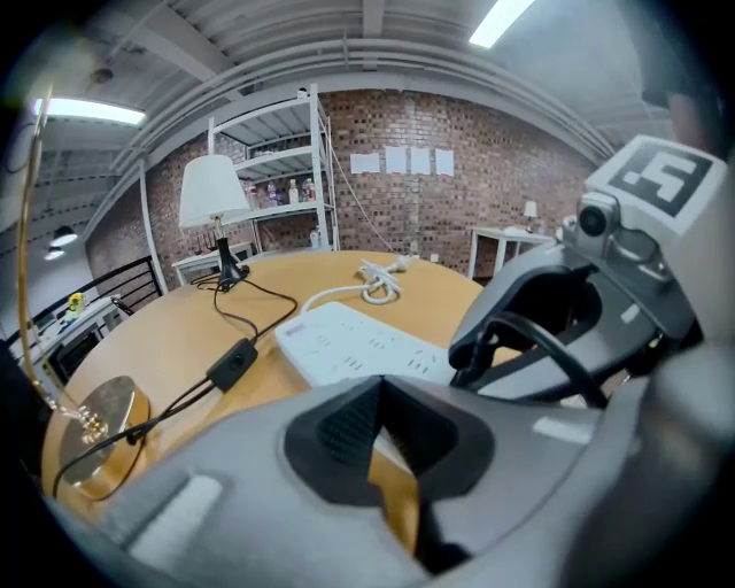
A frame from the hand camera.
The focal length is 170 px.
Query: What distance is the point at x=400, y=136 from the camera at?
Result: Roughly 1345 millimetres
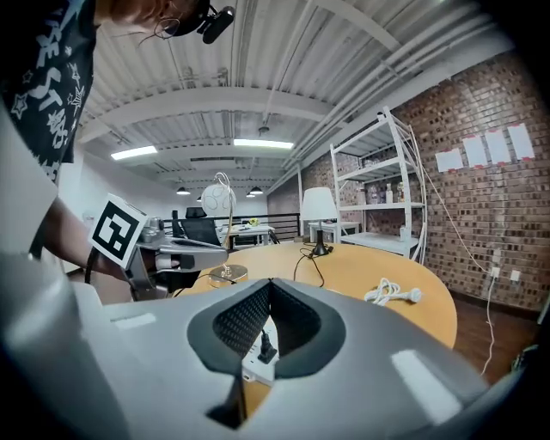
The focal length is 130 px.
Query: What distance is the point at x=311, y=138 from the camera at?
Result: Roughly 2438 millimetres
